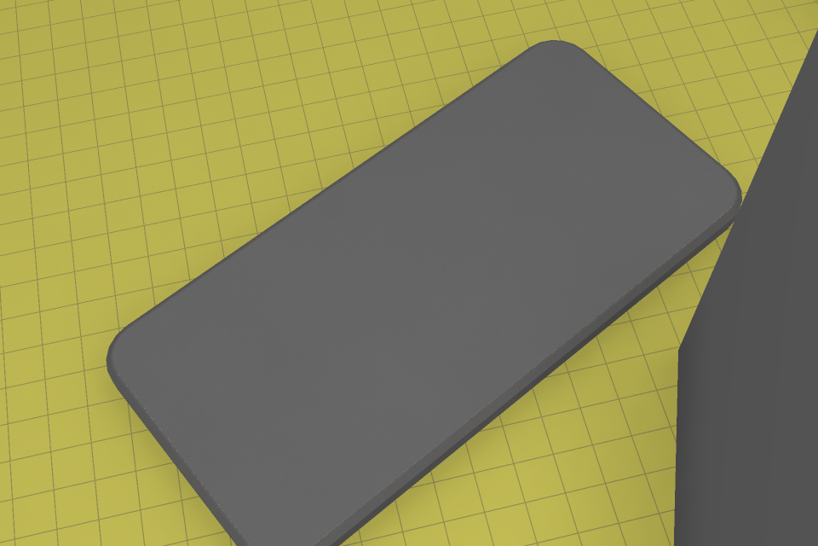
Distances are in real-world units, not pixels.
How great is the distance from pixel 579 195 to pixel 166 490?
128 millimetres

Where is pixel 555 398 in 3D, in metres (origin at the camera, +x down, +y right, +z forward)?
(0.031, 0.036, 0.273)

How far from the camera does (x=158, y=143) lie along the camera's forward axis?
1.029 feet

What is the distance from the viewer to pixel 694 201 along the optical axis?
0.951 ft

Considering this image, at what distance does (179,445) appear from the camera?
260 millimetres

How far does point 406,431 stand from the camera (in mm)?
261

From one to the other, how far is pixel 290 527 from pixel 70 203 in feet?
0.377

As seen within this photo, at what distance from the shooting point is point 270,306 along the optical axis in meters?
0.278

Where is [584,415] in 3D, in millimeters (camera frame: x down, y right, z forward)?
(35, 43, 270)

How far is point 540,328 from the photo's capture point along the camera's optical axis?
273 millimetres

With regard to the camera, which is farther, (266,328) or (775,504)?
(266,328)

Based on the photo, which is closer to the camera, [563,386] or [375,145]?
[563,386]

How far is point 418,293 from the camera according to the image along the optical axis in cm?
27.9

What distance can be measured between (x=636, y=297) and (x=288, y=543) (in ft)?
0.345

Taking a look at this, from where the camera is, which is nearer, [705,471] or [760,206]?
[760,206]

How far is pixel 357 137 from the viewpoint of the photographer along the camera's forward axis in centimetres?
31.3

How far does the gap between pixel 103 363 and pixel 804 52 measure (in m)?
0.216
